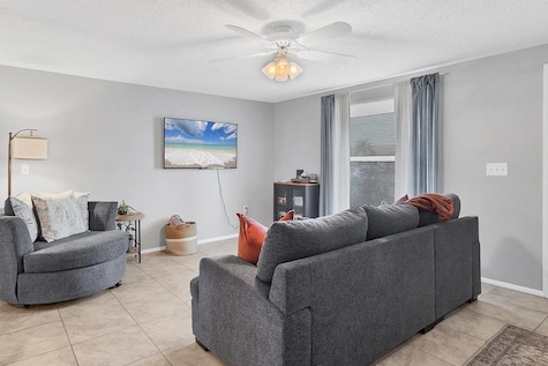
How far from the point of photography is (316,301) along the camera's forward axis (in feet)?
6.23

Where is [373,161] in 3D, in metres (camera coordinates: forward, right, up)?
(4.95, 1.31, 0.30)

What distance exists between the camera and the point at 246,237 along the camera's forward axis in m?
2.31

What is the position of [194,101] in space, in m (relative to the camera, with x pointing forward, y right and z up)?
(5.17, -1.18, 1.20)

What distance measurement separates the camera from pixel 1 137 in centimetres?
363

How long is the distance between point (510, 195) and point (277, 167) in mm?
3390

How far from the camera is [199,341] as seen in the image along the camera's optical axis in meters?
2.47

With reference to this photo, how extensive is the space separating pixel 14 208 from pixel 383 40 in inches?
143

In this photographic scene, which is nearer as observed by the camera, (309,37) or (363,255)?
(363,255)

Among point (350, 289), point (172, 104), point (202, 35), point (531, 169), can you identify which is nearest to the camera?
point (350, 289)

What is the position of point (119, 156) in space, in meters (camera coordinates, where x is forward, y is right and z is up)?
(4.49, -2.00, 0.34)

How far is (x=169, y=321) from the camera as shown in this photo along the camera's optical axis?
282 centimetres

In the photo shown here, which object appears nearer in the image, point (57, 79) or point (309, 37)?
point (309, 37)

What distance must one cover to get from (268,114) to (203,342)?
439cm

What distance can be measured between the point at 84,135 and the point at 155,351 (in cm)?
290

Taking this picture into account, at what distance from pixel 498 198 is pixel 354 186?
5.76 feet

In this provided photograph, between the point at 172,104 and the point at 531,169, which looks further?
the point at 172,104

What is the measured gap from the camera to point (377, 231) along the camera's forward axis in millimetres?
2469

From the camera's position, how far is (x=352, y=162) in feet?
17.0

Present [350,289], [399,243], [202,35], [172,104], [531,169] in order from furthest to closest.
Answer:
[172,104] > [531,169] > [202,35] > [399,243] > [350,289]

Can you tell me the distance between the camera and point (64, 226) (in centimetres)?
339

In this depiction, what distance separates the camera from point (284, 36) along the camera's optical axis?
2.82 m

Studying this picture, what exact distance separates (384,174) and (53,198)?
12.8 ft
